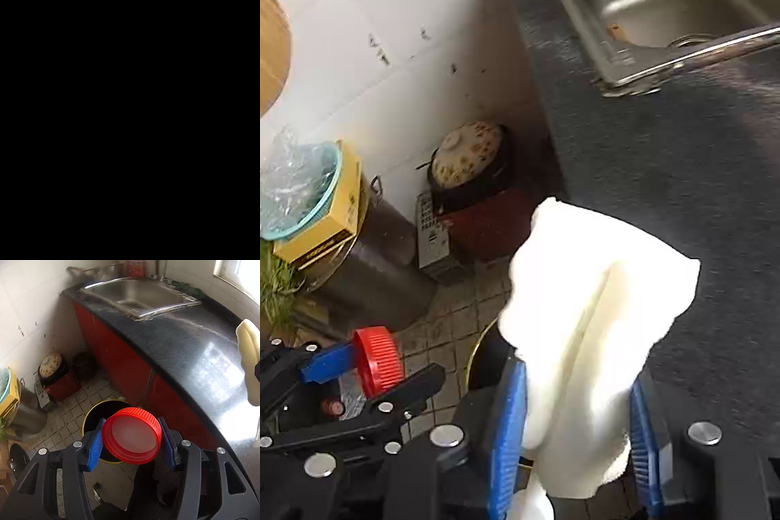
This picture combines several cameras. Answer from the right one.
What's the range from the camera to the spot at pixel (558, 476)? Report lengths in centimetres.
11.5 cm.
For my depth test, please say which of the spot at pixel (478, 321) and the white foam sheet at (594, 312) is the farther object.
The spot at pixel (478, 321).
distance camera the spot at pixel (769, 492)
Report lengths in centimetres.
6.0 cm.
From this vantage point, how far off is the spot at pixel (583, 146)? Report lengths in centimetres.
34.2 cm.
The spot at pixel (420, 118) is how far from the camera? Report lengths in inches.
45.6 in.
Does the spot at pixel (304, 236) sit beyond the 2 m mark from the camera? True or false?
False.
